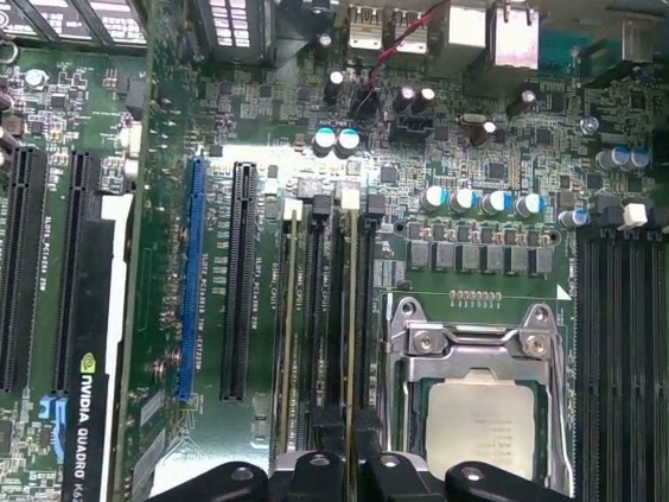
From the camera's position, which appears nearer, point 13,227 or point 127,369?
point 127,369

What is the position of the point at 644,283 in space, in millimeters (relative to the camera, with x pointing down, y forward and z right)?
(14, 203, 131)

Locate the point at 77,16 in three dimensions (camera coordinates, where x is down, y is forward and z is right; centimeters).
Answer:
(-8.2, 15.9, -9.0)

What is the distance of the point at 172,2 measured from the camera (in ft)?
0.417

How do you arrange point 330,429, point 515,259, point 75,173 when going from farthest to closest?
point 515,259 > point 75,173 > point 330,429

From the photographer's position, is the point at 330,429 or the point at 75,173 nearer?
the point at 330,429

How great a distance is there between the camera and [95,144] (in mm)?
180

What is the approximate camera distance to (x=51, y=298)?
173 mm

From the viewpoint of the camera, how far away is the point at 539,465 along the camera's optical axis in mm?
188

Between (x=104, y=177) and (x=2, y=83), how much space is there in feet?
0.177

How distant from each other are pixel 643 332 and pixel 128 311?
0.663ft

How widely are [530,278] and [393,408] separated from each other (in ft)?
0.257

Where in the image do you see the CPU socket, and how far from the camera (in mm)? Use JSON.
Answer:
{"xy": [485, 413], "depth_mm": 185}

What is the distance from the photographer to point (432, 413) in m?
0.182

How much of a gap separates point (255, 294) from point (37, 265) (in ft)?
0.274

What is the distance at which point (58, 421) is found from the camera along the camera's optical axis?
0.516 ft

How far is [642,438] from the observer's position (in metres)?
0.198

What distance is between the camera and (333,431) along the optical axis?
0.147 m
